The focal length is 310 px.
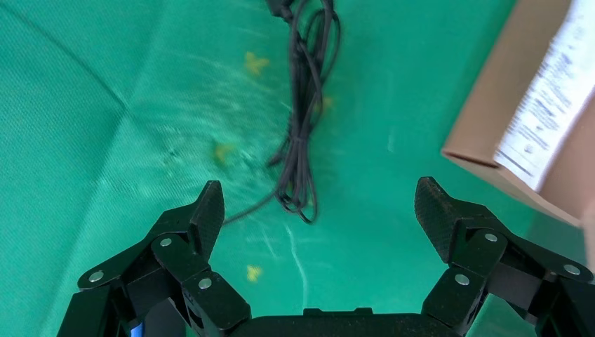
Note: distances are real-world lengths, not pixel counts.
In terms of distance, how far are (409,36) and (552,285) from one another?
200 mm

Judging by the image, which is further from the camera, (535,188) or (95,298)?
(535,188)

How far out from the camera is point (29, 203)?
0.542 feet

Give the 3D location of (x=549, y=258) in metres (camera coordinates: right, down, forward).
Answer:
(0.076, 0.026, 0.092)

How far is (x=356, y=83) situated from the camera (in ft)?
0.742

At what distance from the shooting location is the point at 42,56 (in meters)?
0.150

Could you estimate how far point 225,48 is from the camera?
7.19 inches

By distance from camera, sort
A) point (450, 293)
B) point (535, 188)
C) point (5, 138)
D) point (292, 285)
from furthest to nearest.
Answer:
point (535, 188) → point (292, 285) → point (5, 138) → point (450, 293)

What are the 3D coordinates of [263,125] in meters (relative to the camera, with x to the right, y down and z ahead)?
(-0.024, -0.031, 0.205)

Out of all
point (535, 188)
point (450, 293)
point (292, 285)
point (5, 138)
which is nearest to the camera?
point (450, 293)

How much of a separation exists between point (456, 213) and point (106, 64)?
0.183m

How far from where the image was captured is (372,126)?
242 millimetres

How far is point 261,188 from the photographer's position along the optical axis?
0.218m

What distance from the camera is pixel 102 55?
0.160 m

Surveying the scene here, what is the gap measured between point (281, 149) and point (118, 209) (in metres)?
0.108

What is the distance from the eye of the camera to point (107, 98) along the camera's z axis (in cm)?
16.6

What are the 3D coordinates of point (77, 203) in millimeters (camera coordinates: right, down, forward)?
(-128, 18, 175)

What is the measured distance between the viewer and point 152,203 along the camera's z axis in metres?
0.192

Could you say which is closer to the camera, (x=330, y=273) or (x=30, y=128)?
(x=30, y=128)

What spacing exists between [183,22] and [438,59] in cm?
19.6

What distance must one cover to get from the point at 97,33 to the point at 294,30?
109 millimetres

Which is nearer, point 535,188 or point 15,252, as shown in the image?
point 15,252

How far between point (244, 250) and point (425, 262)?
7.69 inches
